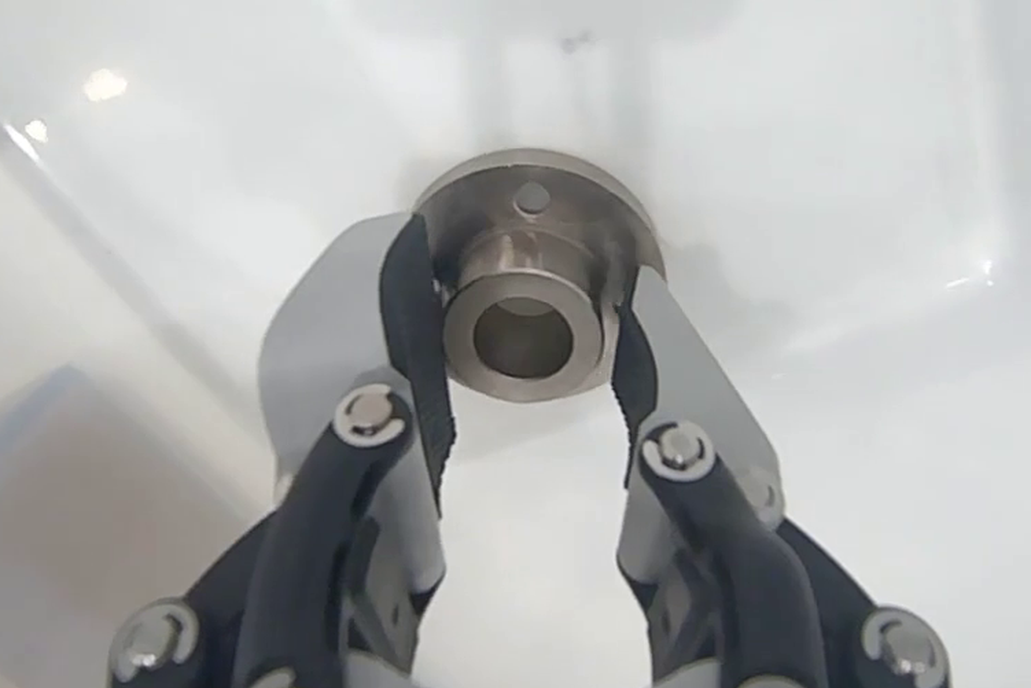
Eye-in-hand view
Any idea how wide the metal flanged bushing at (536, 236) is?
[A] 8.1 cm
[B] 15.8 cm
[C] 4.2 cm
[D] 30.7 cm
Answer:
C
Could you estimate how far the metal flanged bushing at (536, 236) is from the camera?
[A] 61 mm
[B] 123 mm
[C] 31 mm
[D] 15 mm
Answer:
B
